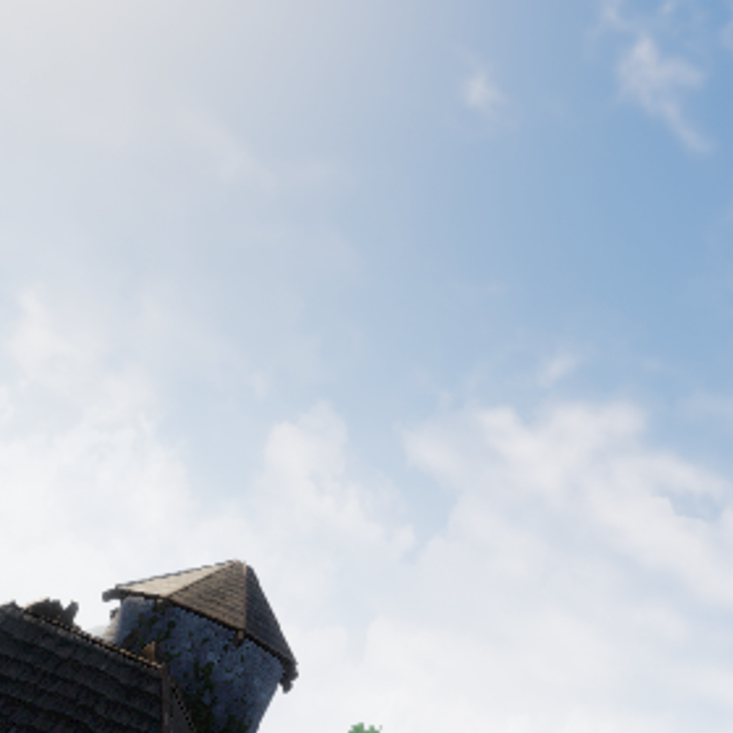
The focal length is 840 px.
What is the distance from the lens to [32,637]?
16.6 metres

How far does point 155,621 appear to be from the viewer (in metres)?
27.6

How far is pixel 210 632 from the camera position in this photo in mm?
27360

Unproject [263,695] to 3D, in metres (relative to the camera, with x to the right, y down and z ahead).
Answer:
(-2.55, 9.47, 28.27)

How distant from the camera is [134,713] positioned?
15.9 metres

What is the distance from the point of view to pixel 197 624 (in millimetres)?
27364

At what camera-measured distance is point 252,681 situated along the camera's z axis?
27750 millimetres

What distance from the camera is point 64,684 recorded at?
1603 centimetres

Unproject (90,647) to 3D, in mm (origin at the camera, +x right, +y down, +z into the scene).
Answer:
(-4412, 4587, 16713)

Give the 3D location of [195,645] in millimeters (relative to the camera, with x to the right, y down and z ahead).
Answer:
(-4378, 7599, 27162)

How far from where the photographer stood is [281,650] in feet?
93.4

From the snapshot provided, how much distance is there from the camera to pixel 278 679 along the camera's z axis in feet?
95.8
